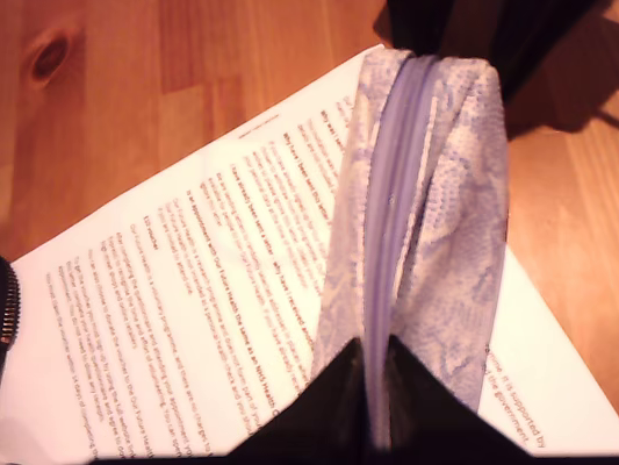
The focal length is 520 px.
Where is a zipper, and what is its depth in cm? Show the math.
Location: (390, 234)
Endpoints: (366, 411), (412, 56)
Apparent size = √((412 - 366)² + (411 - 56)²) = 358 px
Physical size ≈ 9.7 cm
Depth = focal length × physical size / apparent size = 520 × 9.7 / 358 = 14.1 cm
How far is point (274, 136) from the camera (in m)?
0.25
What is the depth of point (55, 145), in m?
0.28
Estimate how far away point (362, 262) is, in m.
0.13
